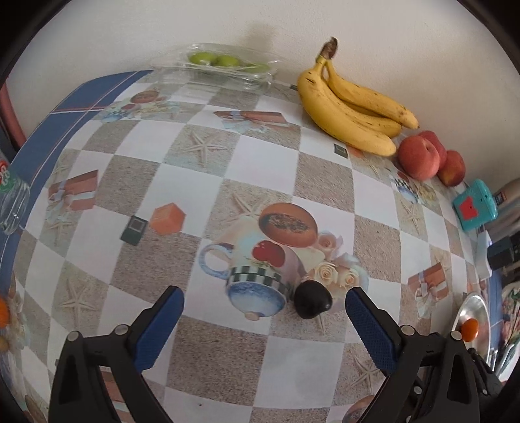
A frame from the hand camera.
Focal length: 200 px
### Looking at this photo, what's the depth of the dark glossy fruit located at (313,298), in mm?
129 millimetres or so.

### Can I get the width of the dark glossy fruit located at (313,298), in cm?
Approximately 2.6 centimetres.

